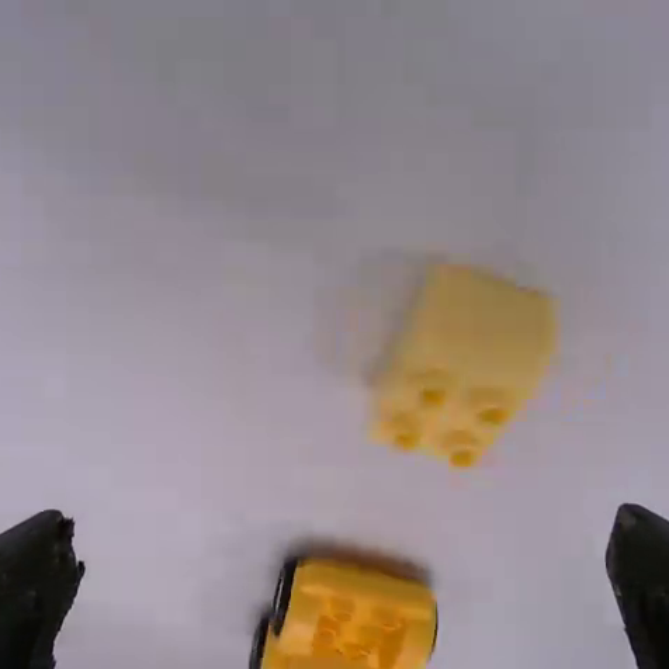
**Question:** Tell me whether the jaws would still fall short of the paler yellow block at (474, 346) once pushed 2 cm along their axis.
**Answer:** yes

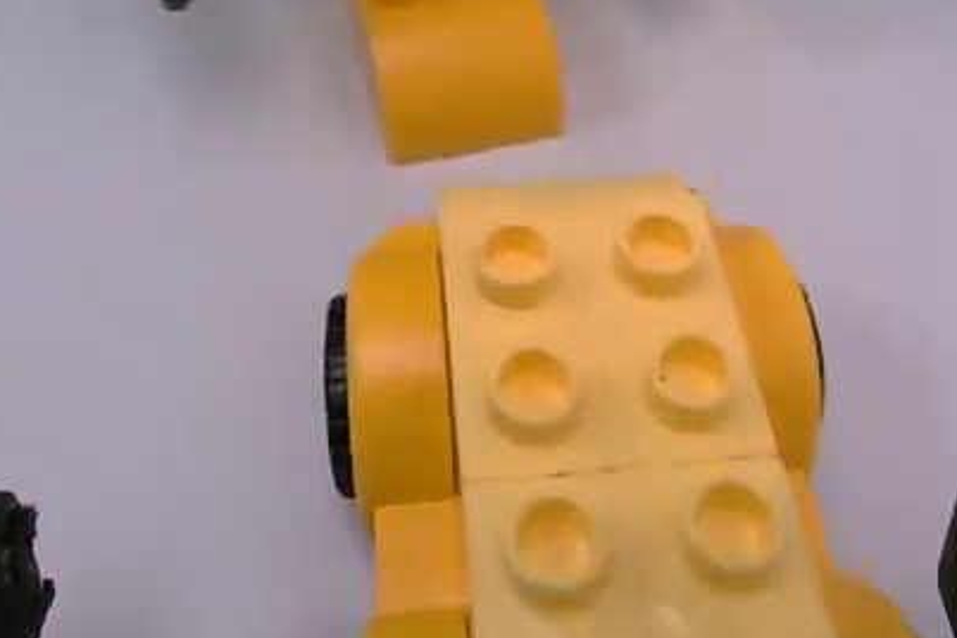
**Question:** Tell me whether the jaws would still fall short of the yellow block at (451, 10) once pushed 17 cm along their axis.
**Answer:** no

